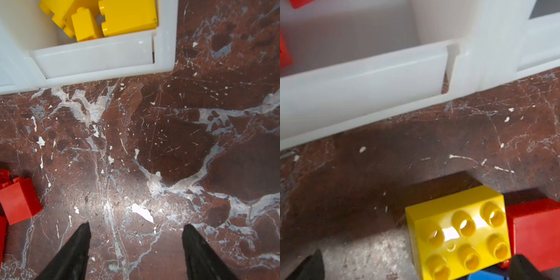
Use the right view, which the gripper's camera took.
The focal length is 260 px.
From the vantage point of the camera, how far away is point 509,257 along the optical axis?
0.14 meters

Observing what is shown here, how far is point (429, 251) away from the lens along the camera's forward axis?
0.13m

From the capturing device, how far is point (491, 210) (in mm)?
131

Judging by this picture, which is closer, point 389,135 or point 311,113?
point 311,113

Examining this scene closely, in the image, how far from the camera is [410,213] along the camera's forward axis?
0.14m

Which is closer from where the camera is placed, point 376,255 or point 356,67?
point 356,67

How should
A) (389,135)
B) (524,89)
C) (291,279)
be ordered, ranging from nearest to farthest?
1. (291,279)
2. (389,135)
3. (524,89)

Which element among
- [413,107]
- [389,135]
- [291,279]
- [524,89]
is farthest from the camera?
[524,89]

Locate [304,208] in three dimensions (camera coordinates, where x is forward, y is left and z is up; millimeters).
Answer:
(127, 56, -30)

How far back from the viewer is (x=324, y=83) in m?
0.08

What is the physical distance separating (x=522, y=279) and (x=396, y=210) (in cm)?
7.0

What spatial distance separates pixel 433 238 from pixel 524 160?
0.07 metres

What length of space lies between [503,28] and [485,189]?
8.6 centimetres

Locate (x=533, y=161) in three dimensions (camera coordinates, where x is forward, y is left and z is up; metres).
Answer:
(0.163, -0.069, -0.011)

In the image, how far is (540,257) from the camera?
152 millimetres

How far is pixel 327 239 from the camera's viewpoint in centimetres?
13.2

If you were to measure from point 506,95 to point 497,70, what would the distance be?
0.05 meters

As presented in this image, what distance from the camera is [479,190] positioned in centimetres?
14.7

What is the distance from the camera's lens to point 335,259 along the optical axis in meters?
0.13

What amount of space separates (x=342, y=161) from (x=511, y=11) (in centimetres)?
9.6

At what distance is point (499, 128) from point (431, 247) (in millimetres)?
73

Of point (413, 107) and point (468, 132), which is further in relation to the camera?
point (468, 132)

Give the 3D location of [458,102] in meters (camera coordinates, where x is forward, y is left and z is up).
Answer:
(0.145, -0.021, 0.020)
